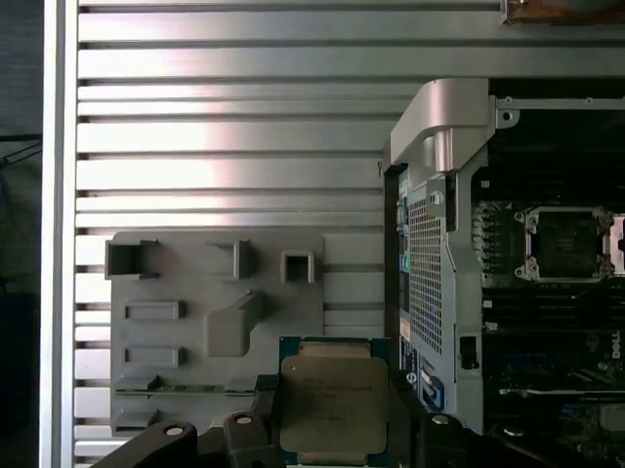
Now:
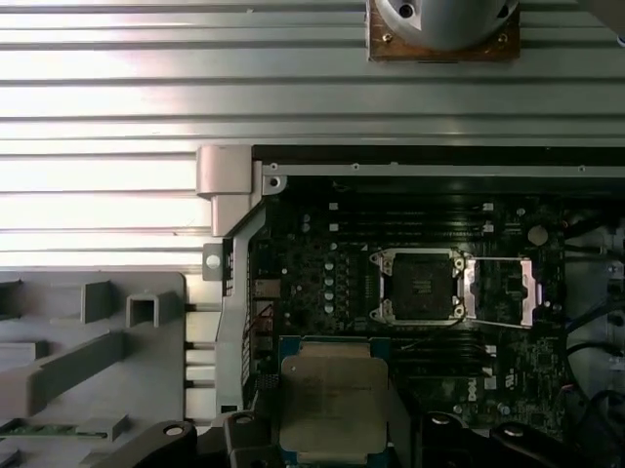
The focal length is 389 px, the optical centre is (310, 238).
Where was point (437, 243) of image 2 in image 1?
[581, 201]
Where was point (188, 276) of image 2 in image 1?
[328, 237]
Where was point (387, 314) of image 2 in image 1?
[532, 271]
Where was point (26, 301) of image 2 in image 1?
[164, 262]
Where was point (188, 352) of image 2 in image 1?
[326, 313]
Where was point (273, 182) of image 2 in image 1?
[506, 116]
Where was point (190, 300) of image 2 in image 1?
[328, 261]
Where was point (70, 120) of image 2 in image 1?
[205, 81]
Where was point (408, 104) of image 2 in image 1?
[542, 67]
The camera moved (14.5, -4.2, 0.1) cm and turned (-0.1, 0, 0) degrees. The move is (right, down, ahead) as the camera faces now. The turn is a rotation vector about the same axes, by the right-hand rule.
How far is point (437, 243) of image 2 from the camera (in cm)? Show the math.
Same point in image 1: (581, 201)
Lens distortion: small
With the camera's turn undone = (581, 201) rotated by (0.1, 0, 0) degrees = (581, 200)
Parallax in x = 581 - 437 = 144 px
Pixels from centre = 581 - 310 = 271 px
Depth = (focal length · move right - pixels from centre · move ahead) / parallax = (389 · 14.5 - 271 · 0.1) / 144 = (5640.5 - 27.1) / 144 = 5613.4 / 144 = 39.0 cm
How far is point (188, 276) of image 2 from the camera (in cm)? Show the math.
Same point in image 1: (328, 237)
Lens distortion: small
With the camera's turn undone = (328, 237) rotated by (0.1, 0, 0) degrees = (328, 236)
Parallax in x = 328 - 188 = 140 px
Pixels from centre = 328 - 310 = 18 px
Depth = (focal length · move right - pixels from centre · move ahead) / parallax = (389 · 14.5 - 18 · 0.1) / 140 = (5640.5 - 1.8) / 140 = 5638.7 / 140 = 40.3 cm
